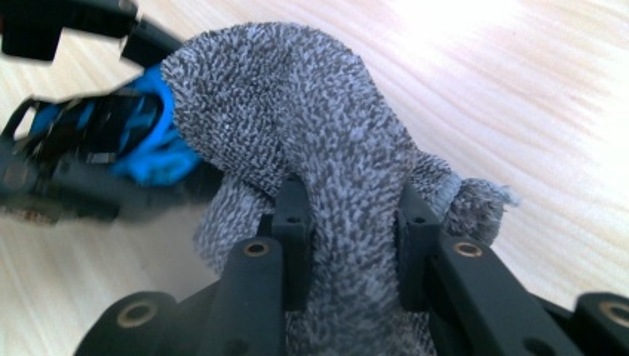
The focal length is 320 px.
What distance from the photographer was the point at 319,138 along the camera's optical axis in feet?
0.28

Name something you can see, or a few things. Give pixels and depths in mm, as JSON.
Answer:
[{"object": "grey fuzzy cloth", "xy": [312, 126], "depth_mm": 85}]

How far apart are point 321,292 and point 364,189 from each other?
0.092ft

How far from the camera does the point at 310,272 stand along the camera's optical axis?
8.1 centimetres

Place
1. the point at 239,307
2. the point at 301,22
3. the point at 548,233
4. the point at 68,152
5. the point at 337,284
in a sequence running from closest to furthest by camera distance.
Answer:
the point at 239,307 → the point at 337,284 → the point at 68,152 → the point at 548,233 → the point at 301,22

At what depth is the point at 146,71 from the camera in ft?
0.48

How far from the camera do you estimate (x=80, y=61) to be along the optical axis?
0.941 feet

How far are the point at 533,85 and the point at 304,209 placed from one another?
22.0cm

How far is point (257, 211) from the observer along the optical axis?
0.321ft

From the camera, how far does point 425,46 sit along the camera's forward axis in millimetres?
247

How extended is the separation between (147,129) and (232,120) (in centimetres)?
5.3

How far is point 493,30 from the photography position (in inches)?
9.71

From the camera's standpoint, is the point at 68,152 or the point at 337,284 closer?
the point at 337,284

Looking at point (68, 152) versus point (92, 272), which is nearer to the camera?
point (68, 152)

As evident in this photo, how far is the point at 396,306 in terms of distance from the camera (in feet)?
0.26

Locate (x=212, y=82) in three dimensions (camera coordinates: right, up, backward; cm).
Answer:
(-2.9, 2.7, -9.3)

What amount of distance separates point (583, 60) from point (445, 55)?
9.2 cm

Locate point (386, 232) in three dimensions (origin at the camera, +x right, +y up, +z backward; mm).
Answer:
(18, -13, -79)
